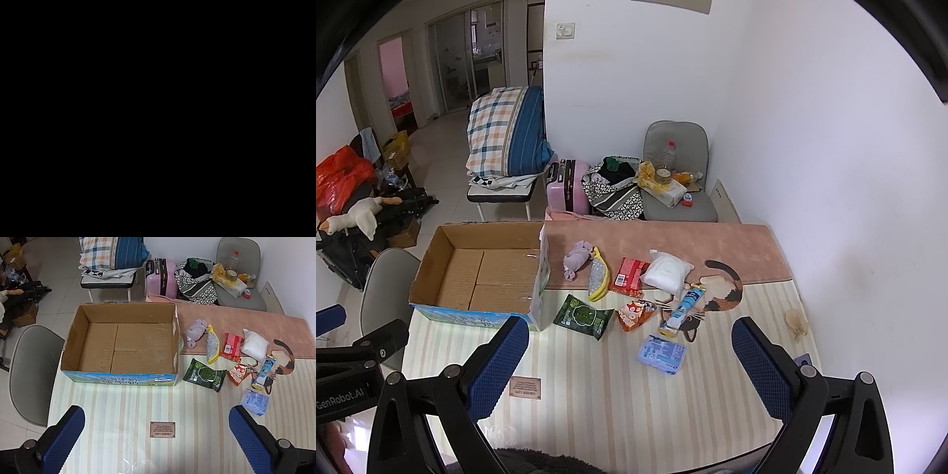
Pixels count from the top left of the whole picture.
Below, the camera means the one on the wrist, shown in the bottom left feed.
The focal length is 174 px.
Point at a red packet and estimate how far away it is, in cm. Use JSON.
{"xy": [231, 347], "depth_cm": 56.5}
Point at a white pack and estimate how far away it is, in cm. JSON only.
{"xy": [255, 345], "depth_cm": 54.2}
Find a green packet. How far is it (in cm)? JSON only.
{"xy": [205, 375], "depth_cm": 52.3}
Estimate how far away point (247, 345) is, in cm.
54.8
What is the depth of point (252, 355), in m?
0.54
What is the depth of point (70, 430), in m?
0.08
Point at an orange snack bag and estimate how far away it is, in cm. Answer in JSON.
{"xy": [239, 373], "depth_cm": 52.3}
